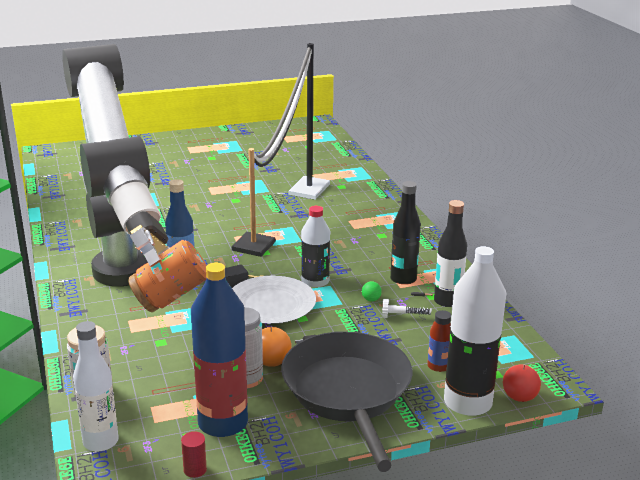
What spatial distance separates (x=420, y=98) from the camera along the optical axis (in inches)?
192.86

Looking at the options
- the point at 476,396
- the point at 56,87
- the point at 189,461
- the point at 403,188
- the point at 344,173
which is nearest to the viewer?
the point at 189,461

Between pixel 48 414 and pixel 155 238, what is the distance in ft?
3.843

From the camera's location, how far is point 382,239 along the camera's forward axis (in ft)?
7.241

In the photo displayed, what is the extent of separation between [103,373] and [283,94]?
1575 mm

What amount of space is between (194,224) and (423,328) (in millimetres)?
692

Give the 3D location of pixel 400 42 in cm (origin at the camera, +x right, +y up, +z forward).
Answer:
(51.5, 126.3, 583.4)

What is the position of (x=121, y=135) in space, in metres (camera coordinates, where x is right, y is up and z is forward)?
(-0.372, 0.196, 1.710)

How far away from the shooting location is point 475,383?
1.592m

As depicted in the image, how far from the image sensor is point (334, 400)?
5.421 feet

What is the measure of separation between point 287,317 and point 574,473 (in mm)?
980

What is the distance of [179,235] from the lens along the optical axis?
6.431 ft

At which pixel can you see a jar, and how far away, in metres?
(168, 276), 1.524 metres

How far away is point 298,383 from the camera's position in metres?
1.695

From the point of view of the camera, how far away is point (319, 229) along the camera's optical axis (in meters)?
1.950

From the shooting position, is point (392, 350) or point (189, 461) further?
point (392, 350)

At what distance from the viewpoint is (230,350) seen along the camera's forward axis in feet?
4.886

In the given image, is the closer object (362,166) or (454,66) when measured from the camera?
(362,166)
